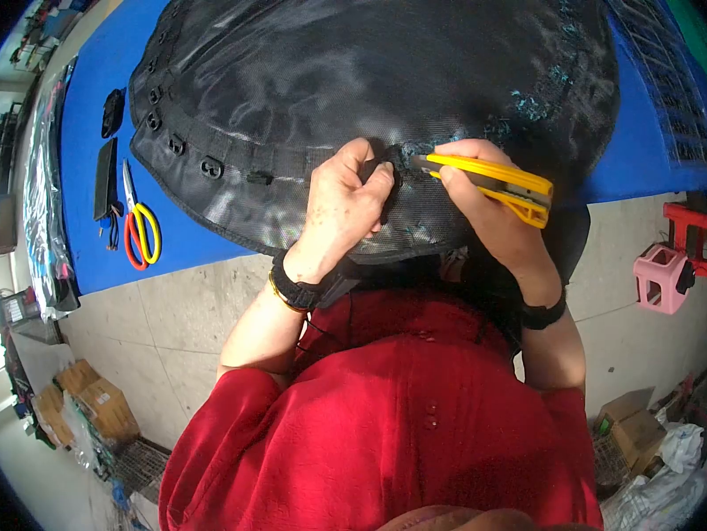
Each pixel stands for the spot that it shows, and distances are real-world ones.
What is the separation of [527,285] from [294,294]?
240 mm

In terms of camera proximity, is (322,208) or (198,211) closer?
(322,208)

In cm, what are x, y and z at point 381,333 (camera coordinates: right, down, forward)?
(3.7, 9.1, 35.8)

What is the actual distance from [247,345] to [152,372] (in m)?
1.862

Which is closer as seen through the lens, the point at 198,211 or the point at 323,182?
the point at 323,182

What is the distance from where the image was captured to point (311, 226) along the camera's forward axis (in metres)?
0.248

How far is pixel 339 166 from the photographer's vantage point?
0.772 feet

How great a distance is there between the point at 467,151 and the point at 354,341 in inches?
10.61

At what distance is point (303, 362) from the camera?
36.6 cm

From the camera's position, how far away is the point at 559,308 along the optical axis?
8.93 inches

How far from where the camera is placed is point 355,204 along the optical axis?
0.240 m

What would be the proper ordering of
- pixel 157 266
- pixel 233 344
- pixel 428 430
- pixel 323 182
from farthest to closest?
pixel 157 266 → pixel 233 344 → pixel 323 182 → pixel 428 430

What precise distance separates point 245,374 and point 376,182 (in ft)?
0.870

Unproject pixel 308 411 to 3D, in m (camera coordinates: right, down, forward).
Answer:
(-0.035, 0.111, 0.184)

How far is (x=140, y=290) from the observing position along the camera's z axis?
133.0 centimetres

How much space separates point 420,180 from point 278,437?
28.6 centimetres

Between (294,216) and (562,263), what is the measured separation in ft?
1.472

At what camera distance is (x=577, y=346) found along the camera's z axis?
0.234 meters

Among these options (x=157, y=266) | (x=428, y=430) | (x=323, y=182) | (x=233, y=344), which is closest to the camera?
(x=428, y=430)

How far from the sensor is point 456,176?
0.720 feet

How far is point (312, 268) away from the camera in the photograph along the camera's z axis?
10.23 inches

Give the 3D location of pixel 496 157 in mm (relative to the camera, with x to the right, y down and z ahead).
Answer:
(128, -96, 205)

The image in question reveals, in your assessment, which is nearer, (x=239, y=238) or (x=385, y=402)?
(x=385, y=402)
